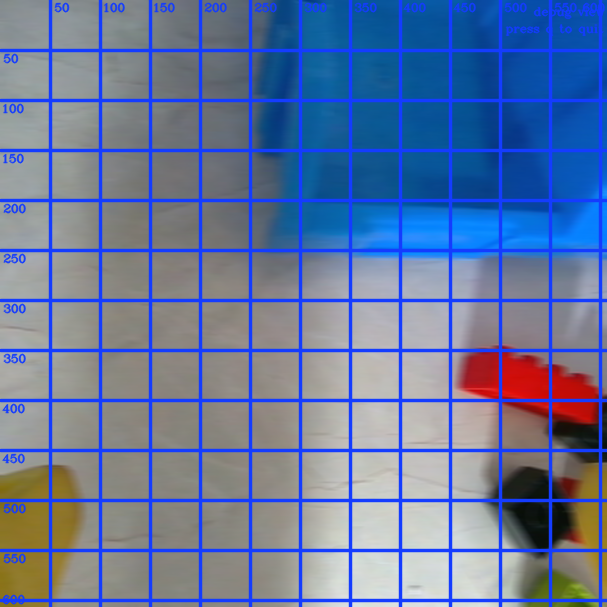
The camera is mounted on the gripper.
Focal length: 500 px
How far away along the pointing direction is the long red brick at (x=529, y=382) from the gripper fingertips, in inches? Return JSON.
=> {"estimate_in": 5.4}
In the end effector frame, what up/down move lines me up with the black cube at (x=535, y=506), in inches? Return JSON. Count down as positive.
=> {"down_in": 5.0}
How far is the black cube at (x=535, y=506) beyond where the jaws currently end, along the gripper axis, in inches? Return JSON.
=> {"estimate_in": 4.4}
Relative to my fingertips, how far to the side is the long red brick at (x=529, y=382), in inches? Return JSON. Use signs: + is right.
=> {"right_in": 4.1}
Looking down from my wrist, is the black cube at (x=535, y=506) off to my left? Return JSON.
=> {"estimate": false}
